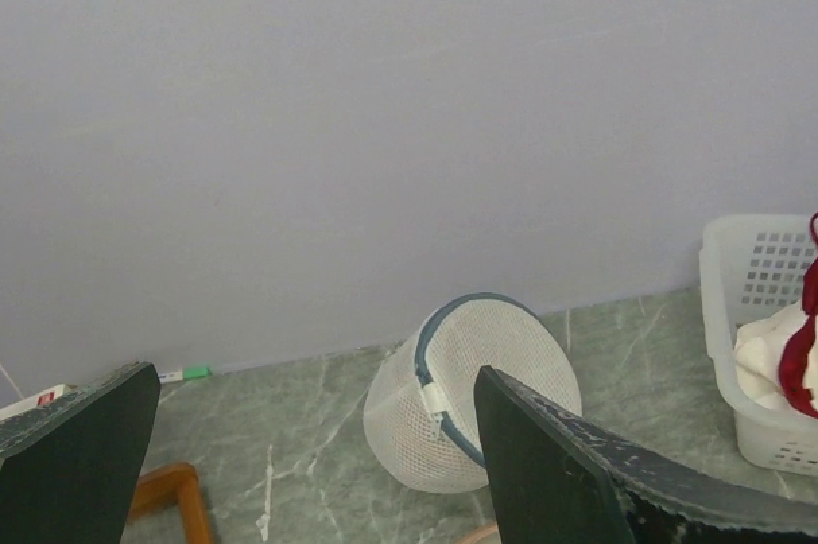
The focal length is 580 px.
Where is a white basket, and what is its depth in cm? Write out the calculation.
Location: (480, 333)
Edges: (379, 458), (548, 333)
Size in the image = √((548 - 379)² + (458 - 333)²) = 210 px
True size ≈ 18.8 cm
Distance from the camera = focal length × true size / size in the image = 580 × 18.8 / 210 = 51.9 cm
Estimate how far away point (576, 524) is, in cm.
8.7
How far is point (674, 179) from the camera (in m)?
0.579
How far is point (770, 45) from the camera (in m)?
0.503
